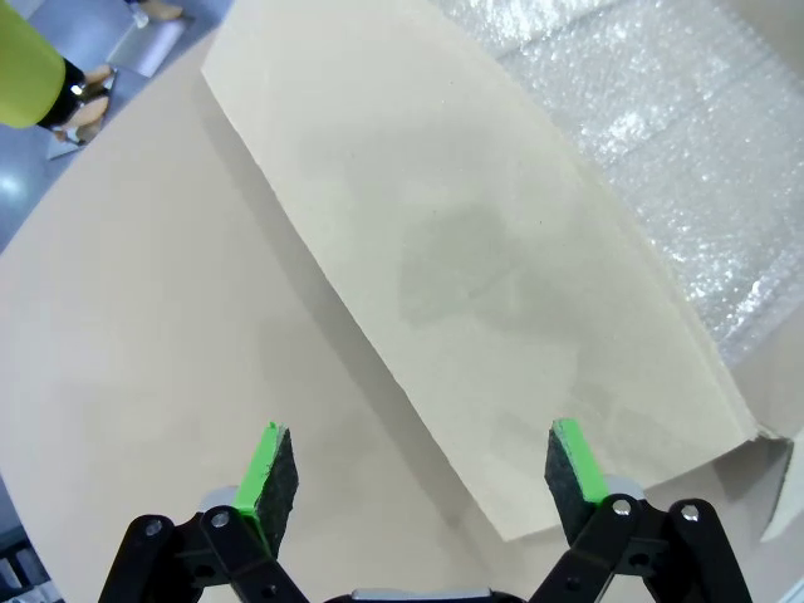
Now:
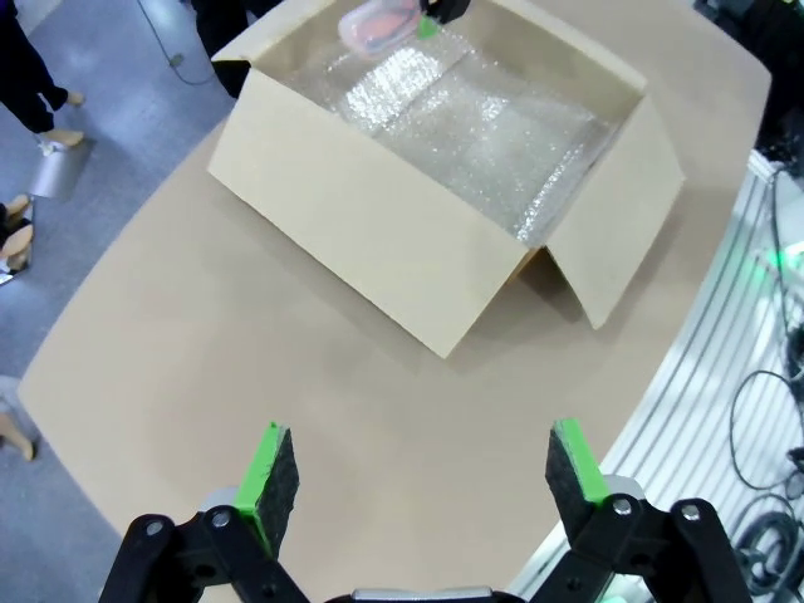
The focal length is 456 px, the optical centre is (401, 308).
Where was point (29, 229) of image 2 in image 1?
[104, 101]
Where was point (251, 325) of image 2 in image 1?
[205, 349]
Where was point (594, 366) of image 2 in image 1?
hidden
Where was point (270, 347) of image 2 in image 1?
[224, 394]
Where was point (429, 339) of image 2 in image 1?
[486, 499]
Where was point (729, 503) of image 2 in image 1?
out of view
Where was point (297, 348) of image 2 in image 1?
[263, 412]
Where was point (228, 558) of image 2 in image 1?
on the gripper
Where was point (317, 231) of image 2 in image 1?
[333, 222]
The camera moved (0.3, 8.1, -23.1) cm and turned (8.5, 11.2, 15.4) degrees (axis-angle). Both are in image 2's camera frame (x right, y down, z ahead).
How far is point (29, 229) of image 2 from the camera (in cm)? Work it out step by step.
Match in image 1: (104, 101)
Lens distortion: too large to triangulate
Depth: about 133.5 cm
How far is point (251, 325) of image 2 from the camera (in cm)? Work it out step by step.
Match in image 1: (205, 349)
Lens distortion: too large to triangulate
Depth: about 45.8 cm
